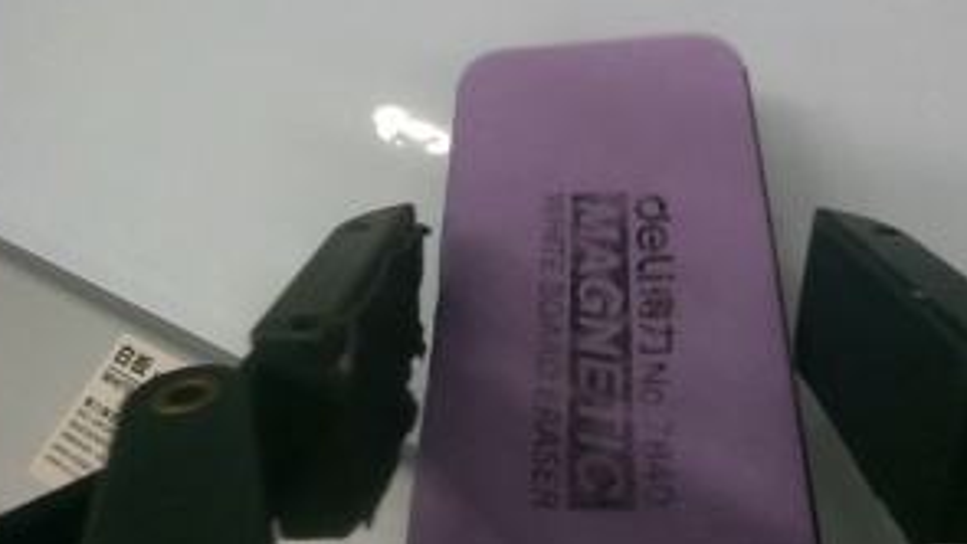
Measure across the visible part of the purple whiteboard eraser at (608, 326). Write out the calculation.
Real size ≈ 4.1 cm
Opposite edges: (437, 326), (781, 326)
Size in the image = 781 − 437 = 344 px
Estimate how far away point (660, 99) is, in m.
0.10
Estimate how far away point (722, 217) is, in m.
0.09
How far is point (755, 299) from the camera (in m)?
0.08
